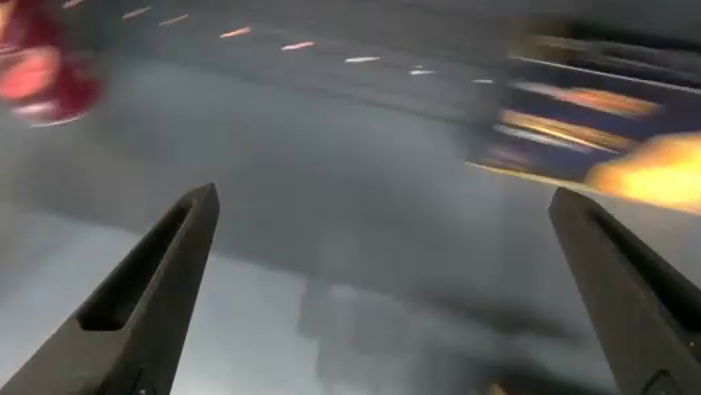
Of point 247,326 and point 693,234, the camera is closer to point 247,326.
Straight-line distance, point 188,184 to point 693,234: 0.394 m.
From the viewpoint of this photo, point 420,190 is 0.346 m away.
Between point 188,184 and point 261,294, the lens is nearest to point 261,294.
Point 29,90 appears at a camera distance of 0.334 m.
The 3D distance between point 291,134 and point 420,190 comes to 0.118 m.
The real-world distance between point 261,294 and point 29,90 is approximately 0.238 m.
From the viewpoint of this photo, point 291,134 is 0.370 m away.
